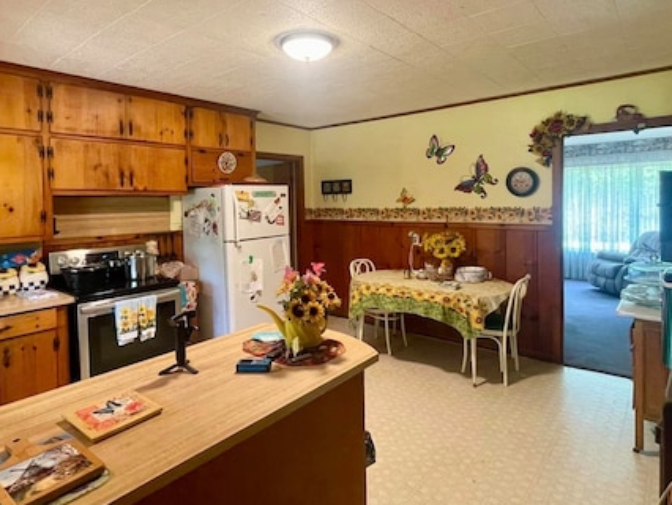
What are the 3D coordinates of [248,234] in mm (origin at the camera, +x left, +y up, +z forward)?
(783, 182, 3701)

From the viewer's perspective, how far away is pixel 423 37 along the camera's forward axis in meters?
2.31

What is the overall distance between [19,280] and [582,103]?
4534mm

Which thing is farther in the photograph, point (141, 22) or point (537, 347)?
point (537, 347)

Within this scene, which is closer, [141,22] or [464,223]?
[141,22]

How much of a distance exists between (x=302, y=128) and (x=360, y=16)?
3171mm

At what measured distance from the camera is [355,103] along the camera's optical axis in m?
3.95

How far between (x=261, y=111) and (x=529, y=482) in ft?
11.9

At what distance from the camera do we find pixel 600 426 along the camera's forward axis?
2.80 metres

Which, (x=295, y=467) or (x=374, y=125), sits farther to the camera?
(x=374, y=125)

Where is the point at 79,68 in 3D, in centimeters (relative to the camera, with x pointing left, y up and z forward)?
(177, 128, 273)

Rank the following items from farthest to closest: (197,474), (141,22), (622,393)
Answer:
(622,393) > (141,22) > (197,474)

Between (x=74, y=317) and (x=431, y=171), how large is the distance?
3394 mm

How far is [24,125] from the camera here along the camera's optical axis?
2.74 meters

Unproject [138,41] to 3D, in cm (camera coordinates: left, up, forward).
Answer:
(114, 122, 227)

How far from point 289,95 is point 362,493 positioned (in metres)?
3.01

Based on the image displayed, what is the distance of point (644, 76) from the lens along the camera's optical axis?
316 centimetres

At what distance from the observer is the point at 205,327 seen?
3844mm

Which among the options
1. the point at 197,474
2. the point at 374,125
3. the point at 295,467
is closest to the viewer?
the point at 197,474

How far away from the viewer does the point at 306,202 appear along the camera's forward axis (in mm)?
5346

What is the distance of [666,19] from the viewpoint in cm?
218

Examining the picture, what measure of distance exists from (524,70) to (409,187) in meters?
1.75

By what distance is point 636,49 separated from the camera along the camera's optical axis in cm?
263
